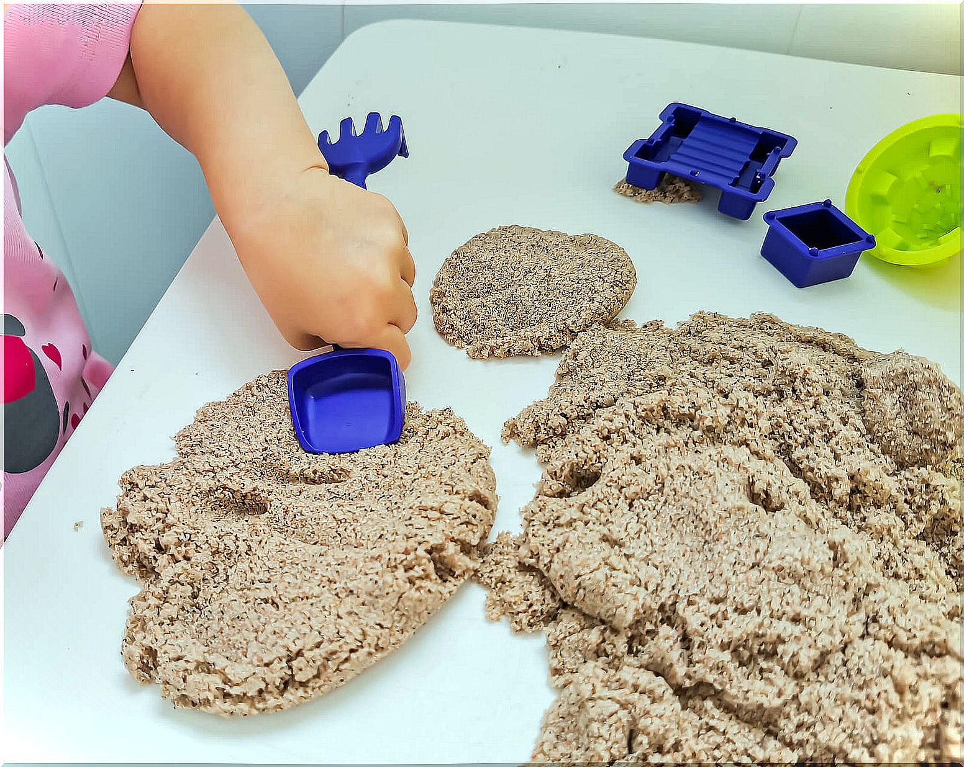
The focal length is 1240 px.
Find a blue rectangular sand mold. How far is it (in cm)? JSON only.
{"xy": [710, 156], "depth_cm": 51.1}
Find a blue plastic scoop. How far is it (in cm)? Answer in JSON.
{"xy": [352, 375], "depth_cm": 42.5}
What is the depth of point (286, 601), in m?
0.359
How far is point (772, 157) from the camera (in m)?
0.504
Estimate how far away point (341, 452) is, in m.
0.403
